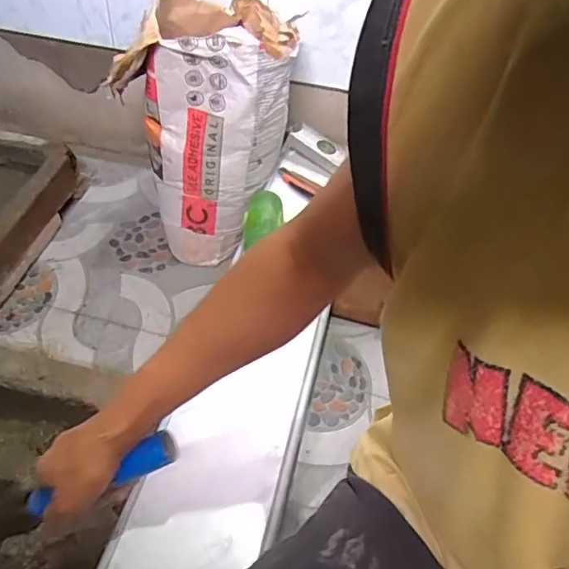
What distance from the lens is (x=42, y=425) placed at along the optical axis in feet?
2.228

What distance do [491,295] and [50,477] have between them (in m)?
0.439

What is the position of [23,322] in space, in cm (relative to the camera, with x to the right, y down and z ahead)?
(-44.0, 6.4, 86.7)

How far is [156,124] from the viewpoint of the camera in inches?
31.26

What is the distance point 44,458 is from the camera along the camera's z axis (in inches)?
19.82

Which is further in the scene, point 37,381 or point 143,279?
point 143,279

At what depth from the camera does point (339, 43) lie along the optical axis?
87.2cm

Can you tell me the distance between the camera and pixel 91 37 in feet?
2.993

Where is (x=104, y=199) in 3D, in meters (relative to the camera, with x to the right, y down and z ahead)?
(-0.369, -0.174, 1.045)

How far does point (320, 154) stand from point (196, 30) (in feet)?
0.963

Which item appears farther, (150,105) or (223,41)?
(150,105)

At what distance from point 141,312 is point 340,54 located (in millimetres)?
561

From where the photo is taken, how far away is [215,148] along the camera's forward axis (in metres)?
0.795

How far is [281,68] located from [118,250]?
459 millimetres

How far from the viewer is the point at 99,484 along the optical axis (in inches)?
18.31

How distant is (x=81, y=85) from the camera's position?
1014 millimetres

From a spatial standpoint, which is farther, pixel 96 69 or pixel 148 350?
pixel 96 69

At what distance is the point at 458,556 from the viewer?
352 millimetres

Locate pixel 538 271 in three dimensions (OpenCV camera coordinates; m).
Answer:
(0.089, -0.005, 0.190)

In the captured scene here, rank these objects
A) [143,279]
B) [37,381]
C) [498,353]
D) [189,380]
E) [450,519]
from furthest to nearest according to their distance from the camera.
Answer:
[143,279] > [37,381] > [189,380] > [450,519] > [498,353]

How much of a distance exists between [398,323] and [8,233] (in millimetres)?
771

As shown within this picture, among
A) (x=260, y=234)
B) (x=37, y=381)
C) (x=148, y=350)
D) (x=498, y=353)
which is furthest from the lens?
(x=148, y=350)

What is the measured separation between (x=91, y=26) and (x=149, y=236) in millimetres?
388
